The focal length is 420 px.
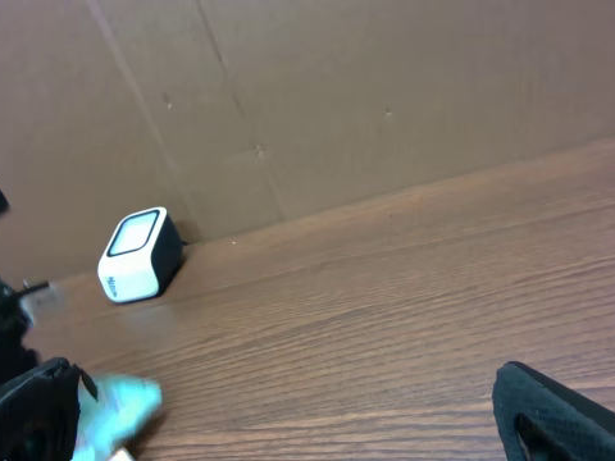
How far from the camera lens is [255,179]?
63.9 cm

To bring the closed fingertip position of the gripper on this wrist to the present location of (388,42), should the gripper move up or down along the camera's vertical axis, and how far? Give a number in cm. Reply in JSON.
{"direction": "up", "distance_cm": 27.3}

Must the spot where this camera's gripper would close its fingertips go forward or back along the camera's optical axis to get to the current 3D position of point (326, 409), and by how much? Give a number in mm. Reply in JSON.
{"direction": "forward", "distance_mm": 222}

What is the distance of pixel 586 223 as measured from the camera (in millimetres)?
415

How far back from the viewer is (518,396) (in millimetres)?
87

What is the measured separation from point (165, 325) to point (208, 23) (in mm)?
393

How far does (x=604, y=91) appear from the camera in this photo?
52.8 cm

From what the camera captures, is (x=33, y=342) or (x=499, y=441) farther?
(x=33, y=342)

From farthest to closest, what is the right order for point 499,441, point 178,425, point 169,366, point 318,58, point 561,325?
point 318,58
point 169,366
point 178,425
point 561,325
point 499,441

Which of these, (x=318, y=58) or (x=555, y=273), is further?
(x=318, y=58)

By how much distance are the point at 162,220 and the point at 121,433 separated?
0.323m

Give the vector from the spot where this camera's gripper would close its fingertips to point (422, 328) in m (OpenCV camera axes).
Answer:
(0.101, 0.050, 0.265)

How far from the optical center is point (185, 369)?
0.414 meters

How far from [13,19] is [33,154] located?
0.659 ft

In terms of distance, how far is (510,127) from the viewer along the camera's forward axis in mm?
561

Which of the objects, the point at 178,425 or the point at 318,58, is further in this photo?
the point at 318,58

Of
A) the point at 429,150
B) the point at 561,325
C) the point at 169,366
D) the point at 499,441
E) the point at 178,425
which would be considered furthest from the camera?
the point at 429,150

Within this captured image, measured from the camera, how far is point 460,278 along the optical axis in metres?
0.403

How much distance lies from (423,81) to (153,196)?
1.467ft

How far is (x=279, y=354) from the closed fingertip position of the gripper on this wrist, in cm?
30.5

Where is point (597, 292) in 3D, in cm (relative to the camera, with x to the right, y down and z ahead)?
(23.0, 4.9, 33.3)

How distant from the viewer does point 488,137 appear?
0.570 meters

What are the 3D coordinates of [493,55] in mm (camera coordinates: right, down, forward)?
(233, -219, 523)

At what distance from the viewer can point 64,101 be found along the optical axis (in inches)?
24.17

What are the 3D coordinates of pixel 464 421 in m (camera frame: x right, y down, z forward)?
(0.103, 0.125, 0.274)

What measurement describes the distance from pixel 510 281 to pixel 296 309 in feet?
0.686

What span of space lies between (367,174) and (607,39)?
12.95 inches
